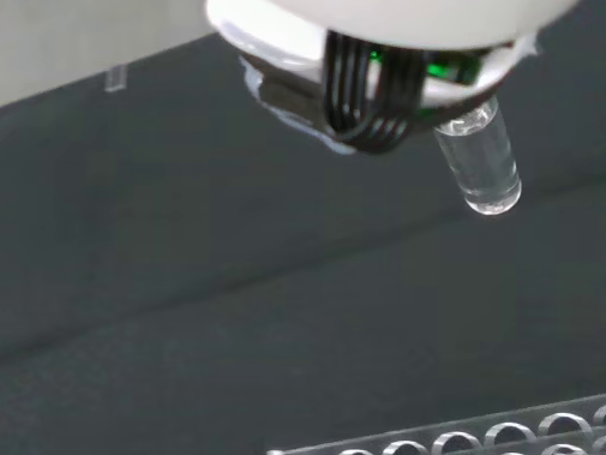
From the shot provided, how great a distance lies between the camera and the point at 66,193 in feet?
2.138

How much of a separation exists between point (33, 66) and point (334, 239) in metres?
0.679

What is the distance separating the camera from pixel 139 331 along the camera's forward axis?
0.525 m

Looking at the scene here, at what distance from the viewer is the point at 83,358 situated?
0.524 m

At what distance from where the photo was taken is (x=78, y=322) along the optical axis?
0.548m

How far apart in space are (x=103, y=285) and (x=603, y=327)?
1.166 ft

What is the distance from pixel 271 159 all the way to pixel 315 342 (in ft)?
0.615

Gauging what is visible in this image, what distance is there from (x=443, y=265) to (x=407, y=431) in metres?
0.121

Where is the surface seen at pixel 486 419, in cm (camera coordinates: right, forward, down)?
(10.2, 40.9, 10.7)

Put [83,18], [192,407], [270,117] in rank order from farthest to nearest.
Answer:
1. [83,18]
2. [270,117]
3. [192,407]

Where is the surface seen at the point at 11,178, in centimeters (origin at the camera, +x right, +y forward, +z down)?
(-27.4, 68.9, -4.6)

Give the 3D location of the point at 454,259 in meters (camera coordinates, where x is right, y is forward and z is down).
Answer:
(0.101, 0.491, 0.022)

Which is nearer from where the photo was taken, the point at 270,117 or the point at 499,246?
the point at 499,246

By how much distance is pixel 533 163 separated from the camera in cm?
52.6

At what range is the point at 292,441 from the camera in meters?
0.438

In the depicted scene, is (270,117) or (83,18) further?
(83,18)

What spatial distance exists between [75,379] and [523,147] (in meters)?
0.361

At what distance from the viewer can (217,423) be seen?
459 mm

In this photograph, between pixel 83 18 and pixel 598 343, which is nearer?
pixel 598 343

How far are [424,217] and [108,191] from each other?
282mm

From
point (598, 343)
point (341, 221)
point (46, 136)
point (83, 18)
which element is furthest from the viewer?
point (83, 18)

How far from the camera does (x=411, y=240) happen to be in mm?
512

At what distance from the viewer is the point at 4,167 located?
70.4 centimetres
